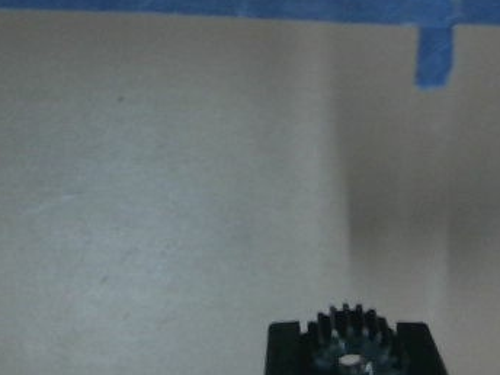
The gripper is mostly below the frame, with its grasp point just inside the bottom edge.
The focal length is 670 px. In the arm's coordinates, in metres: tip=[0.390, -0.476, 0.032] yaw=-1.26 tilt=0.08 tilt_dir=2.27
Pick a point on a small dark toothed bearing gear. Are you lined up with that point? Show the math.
Small dark toothed bearing gear: at (349, 362)
Where the gripper would land: (349, 370)
Gap right in the picture ≈ 0.000 m
Gap up in the picture ≈ 0.006 m
Picture right, in the arm's axes = (cos(yaw), sin(yaw)) = (cos(-1.26), sin(-1.26)) = (0.306, -0.952)
Picture up, in the arm's axes = (-sin(yaw), cos(yaw)) = (0.952, 0.306)
Move = gap right × picture right + gap up × picture up = 0.000 × (0.306, -0.952) + 0.006 × (0.952, 0.306) = (0.006, 0.002) m
Goal = tip + move = (0.390, -0.476) + (0.006, 0.002) = (0.396, -0.474) m
Length of the move = √(0.006² + 0.002²) = 0.006 m
Lined up (within 0.02 m)? 0.006 < 0.02, so yes
